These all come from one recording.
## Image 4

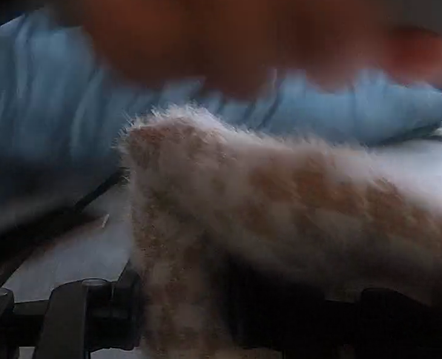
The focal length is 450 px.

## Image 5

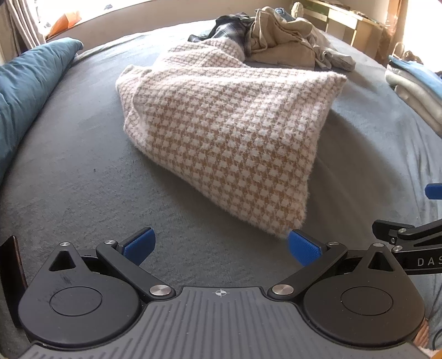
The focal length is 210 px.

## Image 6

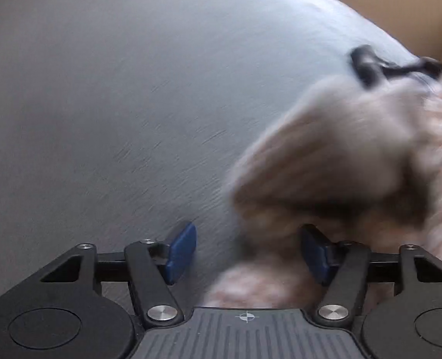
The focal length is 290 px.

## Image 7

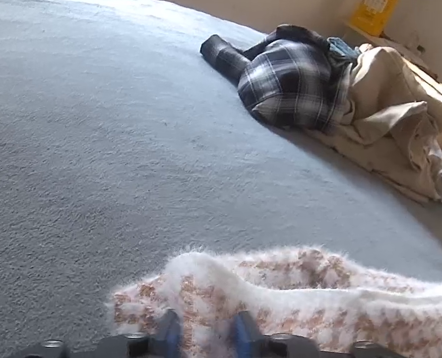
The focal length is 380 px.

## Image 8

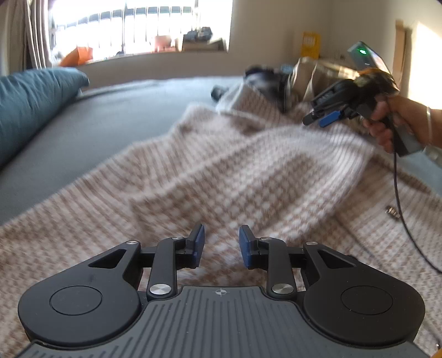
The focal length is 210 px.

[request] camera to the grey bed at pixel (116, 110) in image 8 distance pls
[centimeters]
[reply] 48.3 centimeters
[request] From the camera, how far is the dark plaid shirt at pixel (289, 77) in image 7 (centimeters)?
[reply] 44.9 centimeters
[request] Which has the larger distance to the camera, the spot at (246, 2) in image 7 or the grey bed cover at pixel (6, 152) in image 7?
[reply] The spot at (246, 2) in image 7
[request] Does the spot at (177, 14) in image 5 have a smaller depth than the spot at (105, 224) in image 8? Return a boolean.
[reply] False
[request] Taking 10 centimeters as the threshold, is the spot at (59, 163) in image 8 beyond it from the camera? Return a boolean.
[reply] True
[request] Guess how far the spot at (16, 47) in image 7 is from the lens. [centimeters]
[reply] 34.4 centimeters
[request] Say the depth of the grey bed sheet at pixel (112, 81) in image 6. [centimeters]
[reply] 21.0 centimeters
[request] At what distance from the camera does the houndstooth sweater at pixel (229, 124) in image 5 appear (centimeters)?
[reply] 22.1 centimeters
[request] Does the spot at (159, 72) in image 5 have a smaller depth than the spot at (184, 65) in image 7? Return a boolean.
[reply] True
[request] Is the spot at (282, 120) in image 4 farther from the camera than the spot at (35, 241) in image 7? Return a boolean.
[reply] True
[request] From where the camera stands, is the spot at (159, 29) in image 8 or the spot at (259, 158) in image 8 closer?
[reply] The spot at (259, 158) in image 8
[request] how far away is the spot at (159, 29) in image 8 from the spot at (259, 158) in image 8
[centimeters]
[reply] 214.9 centimeters
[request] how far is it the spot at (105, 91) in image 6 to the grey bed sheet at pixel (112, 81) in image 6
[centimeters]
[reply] 1.3 centimeters
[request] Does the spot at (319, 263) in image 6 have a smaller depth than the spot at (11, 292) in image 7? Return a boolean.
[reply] True
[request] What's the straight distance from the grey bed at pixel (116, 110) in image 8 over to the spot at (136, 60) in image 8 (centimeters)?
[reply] 105.5 centimeters
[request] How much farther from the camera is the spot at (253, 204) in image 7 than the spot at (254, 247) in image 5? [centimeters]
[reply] 6.8 centimeters
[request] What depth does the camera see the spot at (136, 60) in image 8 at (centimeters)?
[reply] 121.8 centimeters
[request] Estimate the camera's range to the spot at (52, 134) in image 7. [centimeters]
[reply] 25.5 centimeters
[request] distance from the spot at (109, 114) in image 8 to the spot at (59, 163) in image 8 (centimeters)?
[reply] 23.4 centimeters
